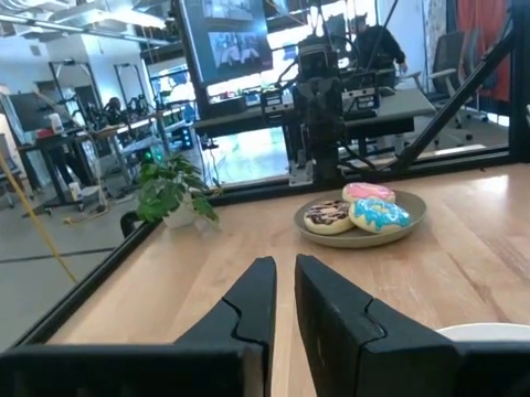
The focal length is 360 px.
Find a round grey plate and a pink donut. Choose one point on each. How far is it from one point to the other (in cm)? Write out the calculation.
Round grey plate: pixel (357, 238), depth ≈ 46.8 cm
Pink donut: pixel (357, 191), depth ≈ 55.5 cm
Offset across the image ≈ 7.0 cm
Depth offset = 55.5 - 46.8 = 8.7 cm
Total distance = sqrt(offset across the image^2 + depth offset^2) = sqrt(7.0^2 + 8.7^2) = 11.2 cm
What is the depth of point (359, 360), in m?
0.060
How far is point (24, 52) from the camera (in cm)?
428.3
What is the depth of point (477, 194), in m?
0.561
